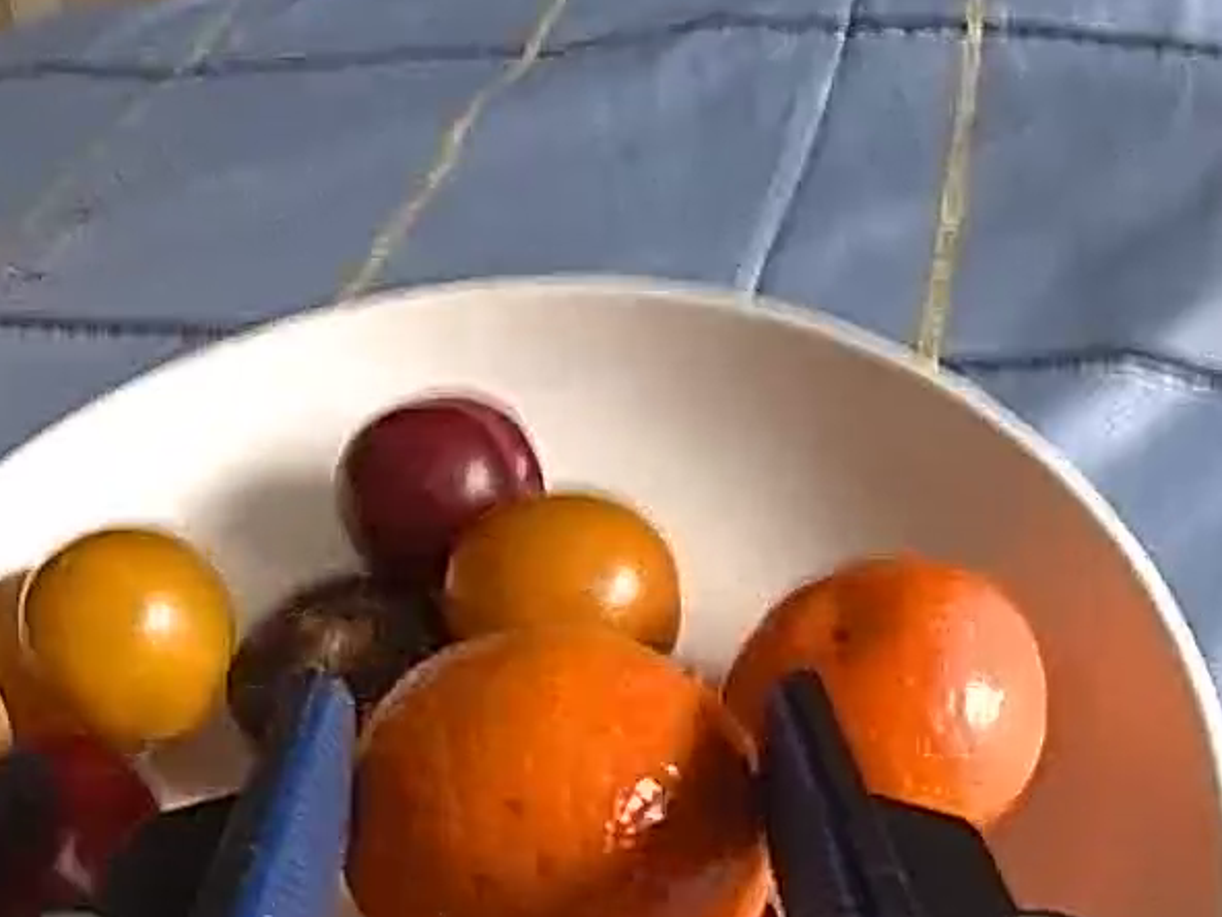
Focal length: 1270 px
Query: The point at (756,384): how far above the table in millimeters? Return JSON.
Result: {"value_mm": 27}
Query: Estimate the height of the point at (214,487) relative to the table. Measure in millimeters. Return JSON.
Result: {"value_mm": 17}
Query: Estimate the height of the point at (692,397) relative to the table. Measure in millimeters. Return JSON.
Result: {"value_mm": 22}
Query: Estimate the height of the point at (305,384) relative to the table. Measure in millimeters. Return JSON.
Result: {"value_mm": 27}
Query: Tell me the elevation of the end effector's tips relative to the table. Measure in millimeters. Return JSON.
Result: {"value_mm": 82}
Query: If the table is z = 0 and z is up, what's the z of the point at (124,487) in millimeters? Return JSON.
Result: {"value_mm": 24}
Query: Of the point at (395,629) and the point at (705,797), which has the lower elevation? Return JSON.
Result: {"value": "point at (395,629)"}
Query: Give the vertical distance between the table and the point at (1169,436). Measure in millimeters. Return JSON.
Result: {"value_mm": 0}
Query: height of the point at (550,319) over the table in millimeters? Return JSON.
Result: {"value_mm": 31}
